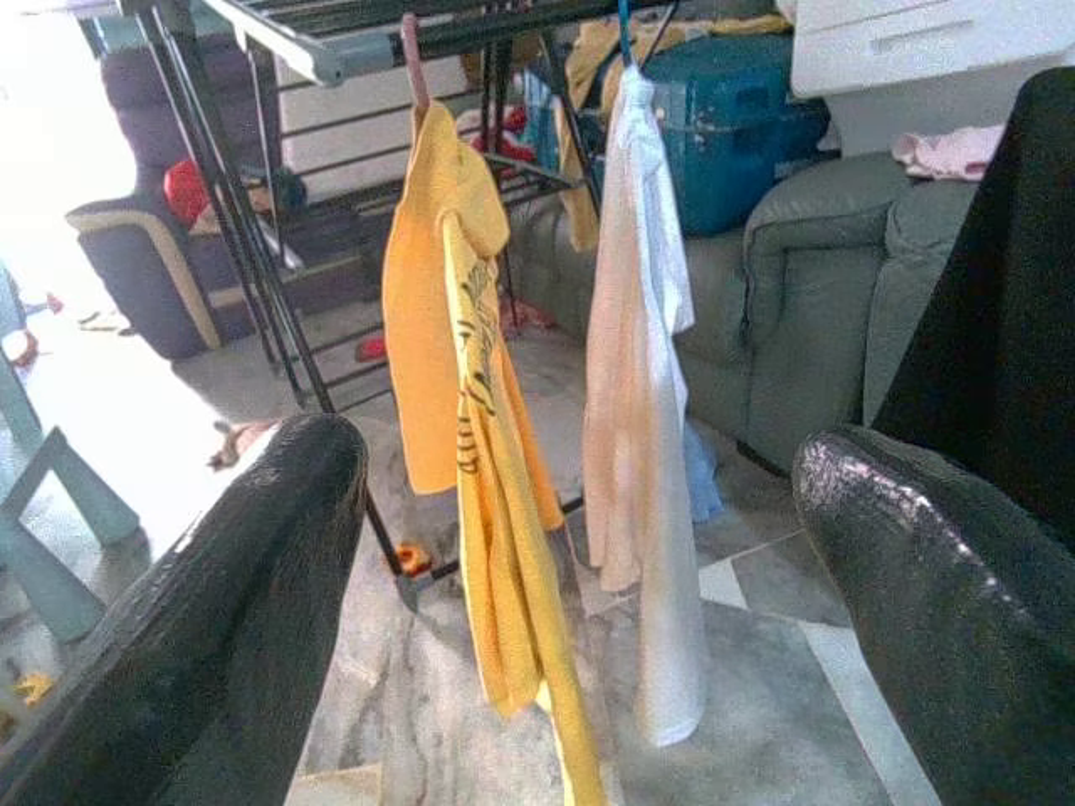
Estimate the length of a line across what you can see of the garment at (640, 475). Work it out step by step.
Physical size: about 60.0 cm
Endpoints: (626, 71), (650, 741)
Size in pixels = sqrt((650 - 626)^2 + (741 - 71)^2) = 670 px
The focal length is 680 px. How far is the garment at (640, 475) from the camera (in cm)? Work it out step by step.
Depth = focal length * physical size / size in pixels = 680 * 60.0 / 670 = 60.9 cm
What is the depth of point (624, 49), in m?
0.510
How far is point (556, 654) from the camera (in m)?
0.479
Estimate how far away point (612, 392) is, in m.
0.605
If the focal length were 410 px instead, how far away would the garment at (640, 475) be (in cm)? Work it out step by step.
Depth = focal length * physical size / size in pixels = 410 * 60.0 / 670 = 36.7 cm
